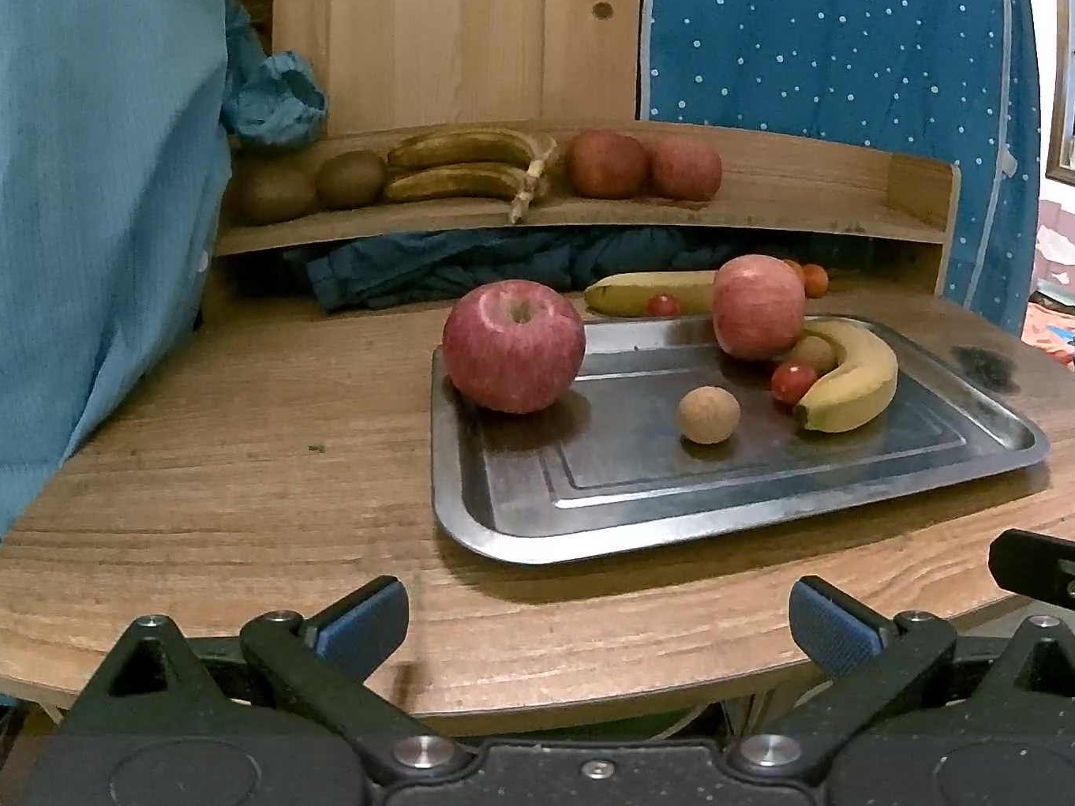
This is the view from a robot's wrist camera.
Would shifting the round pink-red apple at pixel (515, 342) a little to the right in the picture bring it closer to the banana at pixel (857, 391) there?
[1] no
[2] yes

[2] yes

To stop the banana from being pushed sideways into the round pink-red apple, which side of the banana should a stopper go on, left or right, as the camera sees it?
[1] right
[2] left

[2] left

